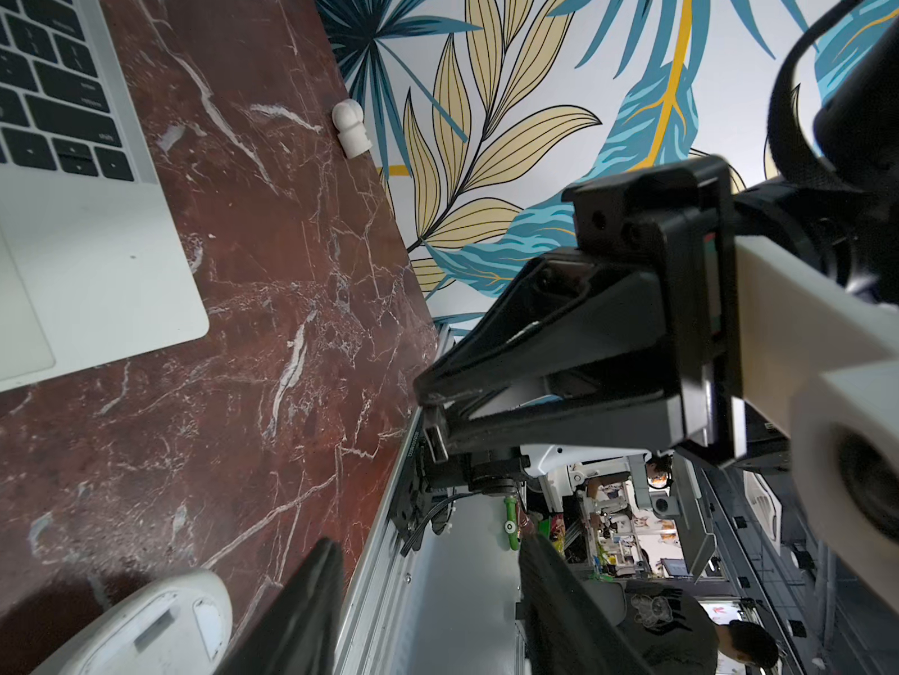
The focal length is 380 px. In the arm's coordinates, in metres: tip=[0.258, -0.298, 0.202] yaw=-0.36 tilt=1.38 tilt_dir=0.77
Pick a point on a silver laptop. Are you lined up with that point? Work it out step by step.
Silver laptop: pixel (44, 282)
Going straight down, the gripper lands at: (431, 549)
Gap right in the image ≈ -0.053 m
Gap up in the image ≈ 0.109 m
Image right, in the arm's axes = (cos(yaw), sin(yaw)) = (cos(-0.36), sin(-0.36)) = (0.936, -0.352)
Image up, in the arm's axes = (-sin(yaw), cos(yaw)) = (0.352, 0.936)
Move = gap right × image right + gap up × image up = -0.053 × (0.936, -0.352) + 0.109 × (0.352, 0.936) = (-0.011, 0.121) m
Goal = tip + move = (0.258, -0.298) + (-0.011, 0.121) = (0.247, -0.177) m
Distance to move = √((-0.011)² + 0.121²) = 0.121 m
Lined up (within 0.02 m)? 0.121 ≥ 0.02, so no
